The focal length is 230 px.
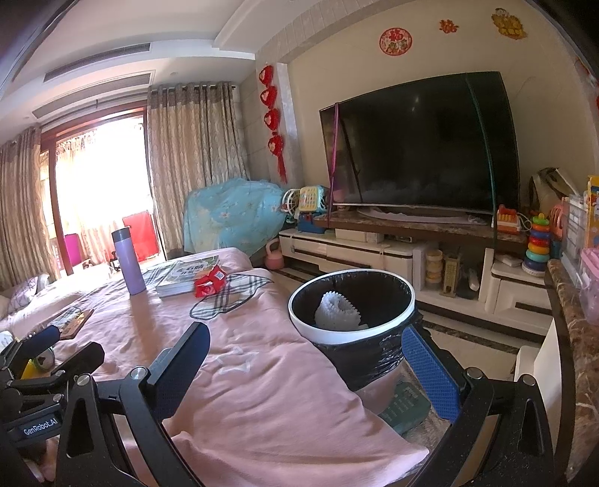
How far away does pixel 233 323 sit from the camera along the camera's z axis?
0.34 metres

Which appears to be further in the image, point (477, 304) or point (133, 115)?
point (133, 115)

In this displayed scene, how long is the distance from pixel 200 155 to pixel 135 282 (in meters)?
1.99

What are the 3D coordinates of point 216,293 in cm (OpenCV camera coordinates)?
(-17.5, 7.5, 44.2)

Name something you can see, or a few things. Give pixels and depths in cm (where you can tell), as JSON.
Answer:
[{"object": "bin", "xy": [352, 311], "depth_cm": 33.7}, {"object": "marble counter", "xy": [578, 355]}]

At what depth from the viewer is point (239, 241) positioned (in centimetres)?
167.1

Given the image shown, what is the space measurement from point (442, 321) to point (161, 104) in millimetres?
2871

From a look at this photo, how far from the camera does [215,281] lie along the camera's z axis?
0.45m

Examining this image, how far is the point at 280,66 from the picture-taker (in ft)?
4.85

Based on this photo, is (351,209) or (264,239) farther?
(264,239)

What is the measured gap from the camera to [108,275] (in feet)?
4.69

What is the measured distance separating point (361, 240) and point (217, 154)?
1824 mm

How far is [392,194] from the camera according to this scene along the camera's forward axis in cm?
117.4

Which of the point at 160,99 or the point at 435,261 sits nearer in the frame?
the point at 435,261

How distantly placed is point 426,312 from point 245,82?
2745 mm

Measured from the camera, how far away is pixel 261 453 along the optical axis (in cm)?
14.0

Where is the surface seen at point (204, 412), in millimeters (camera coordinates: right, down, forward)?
(-100, 158, 180)

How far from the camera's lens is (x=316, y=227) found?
5.036 feet
